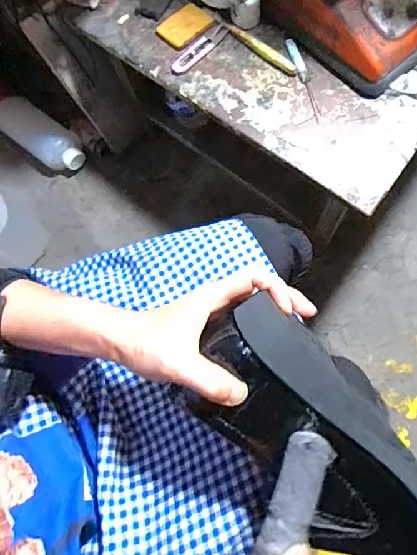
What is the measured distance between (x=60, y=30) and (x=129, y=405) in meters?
0.56

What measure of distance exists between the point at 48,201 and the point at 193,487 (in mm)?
737

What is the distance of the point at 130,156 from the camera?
926 mm

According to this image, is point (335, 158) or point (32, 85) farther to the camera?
point (32, 85)

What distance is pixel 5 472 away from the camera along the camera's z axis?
359 mm

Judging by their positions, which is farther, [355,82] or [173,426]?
[355,82]

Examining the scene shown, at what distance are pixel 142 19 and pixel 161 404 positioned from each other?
519mm

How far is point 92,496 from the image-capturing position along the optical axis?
1.262 feet

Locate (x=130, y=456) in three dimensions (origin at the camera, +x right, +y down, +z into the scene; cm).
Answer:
(-6.4, 14.9, 41.4)

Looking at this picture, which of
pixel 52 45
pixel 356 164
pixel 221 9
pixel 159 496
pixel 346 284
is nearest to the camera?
pixel 159 496

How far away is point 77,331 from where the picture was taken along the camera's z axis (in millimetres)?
327

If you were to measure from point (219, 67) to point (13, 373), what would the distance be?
43.3 cm

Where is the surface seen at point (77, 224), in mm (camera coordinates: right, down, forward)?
(-282, -126, 950)

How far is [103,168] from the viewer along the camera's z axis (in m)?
0.95

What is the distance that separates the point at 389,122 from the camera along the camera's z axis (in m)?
0.49

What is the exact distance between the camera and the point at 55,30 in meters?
0.62

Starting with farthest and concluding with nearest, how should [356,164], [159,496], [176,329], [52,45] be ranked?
[52,45]
[356,164]
[159,496]
[176,329]

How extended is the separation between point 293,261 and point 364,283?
0.45 meters

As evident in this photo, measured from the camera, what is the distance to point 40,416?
40.6 cm

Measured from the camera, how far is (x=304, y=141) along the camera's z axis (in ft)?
1.66

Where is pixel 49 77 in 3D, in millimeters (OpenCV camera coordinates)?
(-335, -429, 865)

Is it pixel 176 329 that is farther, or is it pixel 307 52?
pixel 307 52

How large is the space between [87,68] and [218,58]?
0.29m
